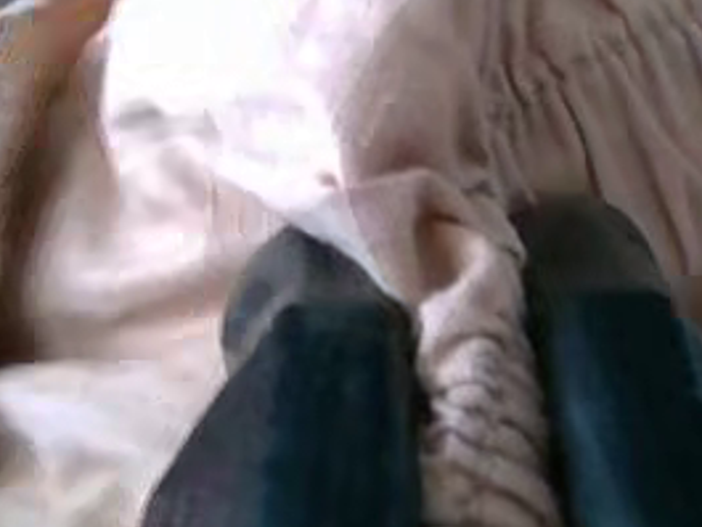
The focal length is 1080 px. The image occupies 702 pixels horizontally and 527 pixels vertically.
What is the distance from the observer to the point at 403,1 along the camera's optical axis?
9.6cm

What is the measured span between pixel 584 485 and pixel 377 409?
1.3cm

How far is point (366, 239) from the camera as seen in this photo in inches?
3.19

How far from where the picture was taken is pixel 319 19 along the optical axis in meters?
0.101

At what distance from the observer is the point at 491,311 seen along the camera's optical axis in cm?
7.4

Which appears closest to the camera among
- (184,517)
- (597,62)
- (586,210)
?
(184,517)

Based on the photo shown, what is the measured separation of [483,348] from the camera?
71 mm

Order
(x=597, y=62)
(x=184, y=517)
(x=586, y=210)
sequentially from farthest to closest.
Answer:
(x=597, y=62) > (x=586, y=210) > (x=184, y=517)

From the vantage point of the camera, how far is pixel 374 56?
9.4 centimetres

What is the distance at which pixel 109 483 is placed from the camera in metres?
0.098

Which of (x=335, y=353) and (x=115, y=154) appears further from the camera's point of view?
(x=115, y=154)

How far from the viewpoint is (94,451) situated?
10.2 cm

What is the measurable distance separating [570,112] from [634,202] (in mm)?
12

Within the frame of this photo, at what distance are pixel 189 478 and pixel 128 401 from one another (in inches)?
1.77

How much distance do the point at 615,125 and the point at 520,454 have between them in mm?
57

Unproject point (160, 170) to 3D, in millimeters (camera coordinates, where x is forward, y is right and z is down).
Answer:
(116, -20, -10)

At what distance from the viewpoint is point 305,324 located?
0.070 metres

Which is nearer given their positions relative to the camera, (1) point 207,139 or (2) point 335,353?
(2) point 335,353

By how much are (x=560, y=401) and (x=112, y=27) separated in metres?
0.086

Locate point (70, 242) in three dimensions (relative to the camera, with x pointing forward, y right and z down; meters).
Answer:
(0.121, -0.031, -0.003)

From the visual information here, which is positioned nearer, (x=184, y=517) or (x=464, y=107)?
(x=184, y=517)

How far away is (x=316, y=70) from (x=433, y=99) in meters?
0.012

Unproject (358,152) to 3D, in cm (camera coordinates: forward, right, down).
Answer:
(9.0, 0.1, -0.9)
